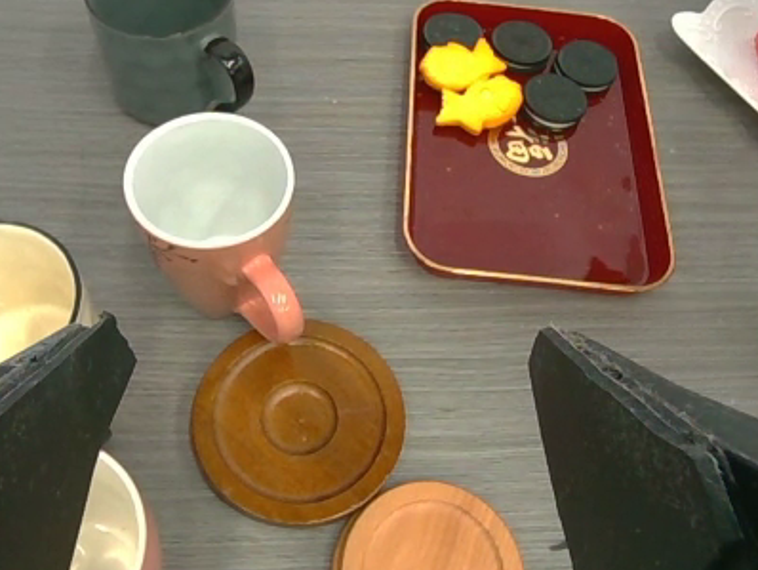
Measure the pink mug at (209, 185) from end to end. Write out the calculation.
Real size ~ 10.9 cm
Edges: (205, 112), (216, 314)
Size in pixels = sqrt((216 - 205)**2 + (314 - 112)**2) = 202 px
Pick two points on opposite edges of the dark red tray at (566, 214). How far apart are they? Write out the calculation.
Real size ~ 16.7 cm
Edges: (409, 135), (656, 154)
Size in pixels = sqrt((656 - 409)**2 + (154 - 135)**2) = 248 px
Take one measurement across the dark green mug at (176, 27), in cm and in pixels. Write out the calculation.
Real size ~ 8.1 cm
Edges: (100, 44), (232, 15)
Size in pixels = sqrt((232 - 100)**2 + (44 - 15)**2) = 135 px
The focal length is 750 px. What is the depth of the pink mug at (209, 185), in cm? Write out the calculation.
Distance from the camera = focal length * real size / size in pixels = 750 * 10.9 / 202 = 40.5 cm
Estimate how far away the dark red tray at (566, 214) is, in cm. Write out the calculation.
Distance from the camera = focal length * real size / size in pixels = 750 * 16.7 / 248 = 50.5 cm
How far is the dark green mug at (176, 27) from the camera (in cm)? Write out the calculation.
Distance from the camera = focal length * real size / size in pixels = 750 * 8.1 / 135 = 45.0 cm
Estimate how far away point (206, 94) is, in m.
0.476
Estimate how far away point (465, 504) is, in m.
0.372
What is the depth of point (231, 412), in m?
0.386
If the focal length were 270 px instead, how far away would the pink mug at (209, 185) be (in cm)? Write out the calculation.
Distance from the camera = focal length * real size / size in pixels = 270 * 10.9 / 202 = 14.6 cm
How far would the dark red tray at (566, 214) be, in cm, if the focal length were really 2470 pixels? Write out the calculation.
Distance from the camera = focal length * real size / size in pixels = 2470 * 16.7 / 248 = 166.3 cm
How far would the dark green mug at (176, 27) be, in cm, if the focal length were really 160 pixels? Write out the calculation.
Distance from the camera = focal length * real size / size in pixels = 160 * 8.1 / 135 = 9.6 cm
